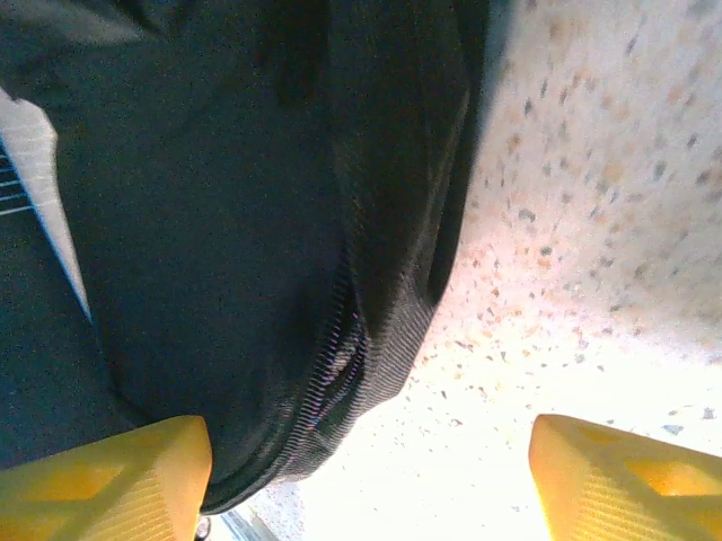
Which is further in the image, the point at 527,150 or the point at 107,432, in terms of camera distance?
the point at 107,432

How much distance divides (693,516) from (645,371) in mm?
60

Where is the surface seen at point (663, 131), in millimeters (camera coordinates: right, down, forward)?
(62, -30, 90)

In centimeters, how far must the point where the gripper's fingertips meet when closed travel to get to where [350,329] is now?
2.4

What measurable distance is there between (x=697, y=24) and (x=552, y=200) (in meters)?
0.043

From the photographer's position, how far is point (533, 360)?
13.1cm

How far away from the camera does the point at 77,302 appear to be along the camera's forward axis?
2.035ft

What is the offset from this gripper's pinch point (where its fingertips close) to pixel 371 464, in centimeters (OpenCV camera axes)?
(0.3, 5.9, 12.4)

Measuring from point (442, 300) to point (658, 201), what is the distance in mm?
69

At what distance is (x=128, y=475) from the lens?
0.220 feet

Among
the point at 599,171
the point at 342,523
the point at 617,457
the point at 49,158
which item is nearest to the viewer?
the point at 617,457

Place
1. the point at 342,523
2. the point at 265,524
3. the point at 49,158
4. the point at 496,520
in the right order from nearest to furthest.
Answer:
1. the point at 496,520
2. the point at 342,523
3. the point at 265,524
4. the point at 49,158

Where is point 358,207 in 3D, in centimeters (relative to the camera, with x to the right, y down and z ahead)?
(-0.1, -1.3, 8.5)

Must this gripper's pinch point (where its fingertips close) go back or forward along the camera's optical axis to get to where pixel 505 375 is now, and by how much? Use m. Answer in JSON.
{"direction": "forward", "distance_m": 0.048}

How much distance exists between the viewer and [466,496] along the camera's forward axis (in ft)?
0.576

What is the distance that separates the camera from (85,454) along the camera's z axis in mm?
73

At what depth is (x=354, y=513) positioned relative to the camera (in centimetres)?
24.9

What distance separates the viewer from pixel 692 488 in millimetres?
68

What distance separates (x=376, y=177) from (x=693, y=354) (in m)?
0.084

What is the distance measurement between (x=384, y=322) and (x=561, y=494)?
46mm

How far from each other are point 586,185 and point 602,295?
0.093ft

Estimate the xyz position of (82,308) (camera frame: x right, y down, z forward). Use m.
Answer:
(-0.399, 0.047, 0.624)

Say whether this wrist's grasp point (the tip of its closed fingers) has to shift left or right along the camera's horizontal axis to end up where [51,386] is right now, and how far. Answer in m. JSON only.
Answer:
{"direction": "left", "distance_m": 0.419}

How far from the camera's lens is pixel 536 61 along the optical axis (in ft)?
0.332

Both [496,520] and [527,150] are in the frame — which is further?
[496,520]

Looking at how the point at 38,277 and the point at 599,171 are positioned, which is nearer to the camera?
the point at 599,171

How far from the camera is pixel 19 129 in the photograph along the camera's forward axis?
468 mm
